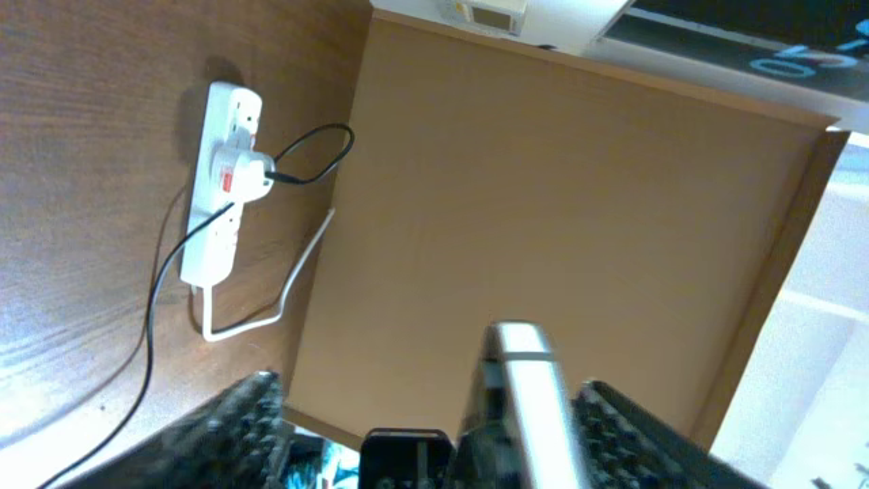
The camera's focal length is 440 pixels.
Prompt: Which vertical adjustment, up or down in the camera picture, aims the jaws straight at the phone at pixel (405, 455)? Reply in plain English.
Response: Go down to aim at the phone at pixel (405, 455).

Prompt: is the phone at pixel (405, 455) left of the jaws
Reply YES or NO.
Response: YES

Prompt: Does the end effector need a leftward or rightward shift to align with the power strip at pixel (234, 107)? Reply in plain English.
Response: The answer is left.

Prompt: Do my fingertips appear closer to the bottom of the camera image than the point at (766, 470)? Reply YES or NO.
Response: NO.

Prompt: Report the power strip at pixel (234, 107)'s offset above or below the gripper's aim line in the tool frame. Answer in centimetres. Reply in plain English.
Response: The power strip at pixel (234, 107) is 0.6 cm up.

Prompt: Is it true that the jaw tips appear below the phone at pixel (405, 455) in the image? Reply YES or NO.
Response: NO.

